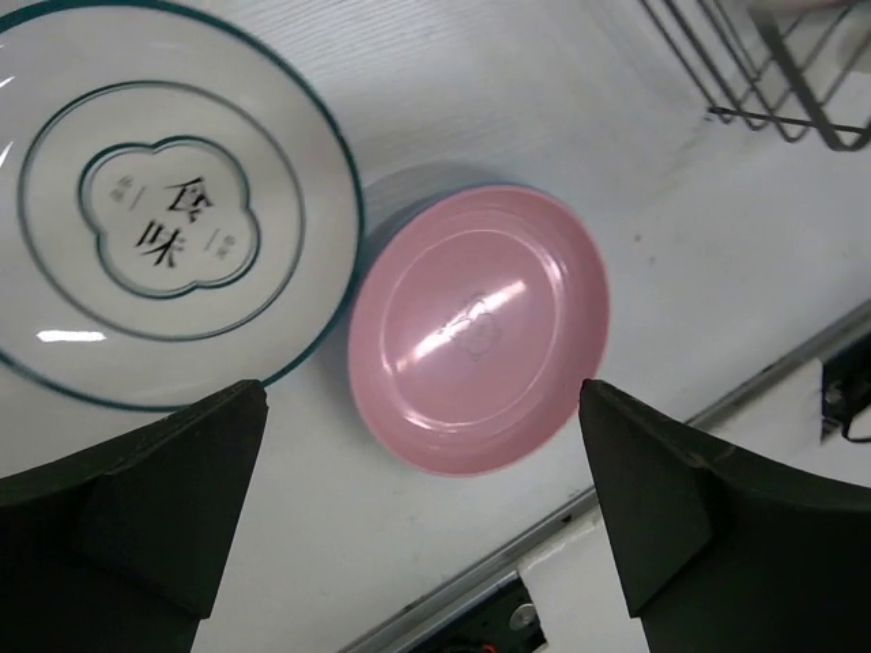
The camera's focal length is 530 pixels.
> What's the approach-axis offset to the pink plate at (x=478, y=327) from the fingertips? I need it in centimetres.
15.6 centimetres
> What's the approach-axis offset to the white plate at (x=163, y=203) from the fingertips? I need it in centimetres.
14.6 centimetres
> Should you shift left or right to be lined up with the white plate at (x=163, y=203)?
left
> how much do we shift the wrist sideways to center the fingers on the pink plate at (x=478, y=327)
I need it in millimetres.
34 millimetres right
